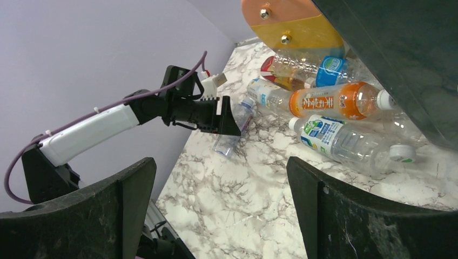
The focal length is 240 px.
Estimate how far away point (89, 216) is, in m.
0.078
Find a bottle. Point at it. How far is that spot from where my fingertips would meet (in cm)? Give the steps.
Where the fingertips would meet: pixel (220, 160), depth ≈ 14.9 cm
Bottle: pixel (349, 143), depth ≈ 37.4 cm
Ahead = object depth - fingertip depth = 37.4 - 14.9 = 22.5 cm
Right of the fingertips ≈ 19.7 cm
Down from the fingertips ≈ 0.1 cm
Total distance = √(ahead² + right² + down²) = √(22.5² + 19.7² + 0.1²) = 29.9 cm
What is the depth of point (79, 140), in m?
0.461
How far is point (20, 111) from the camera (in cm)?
67.2
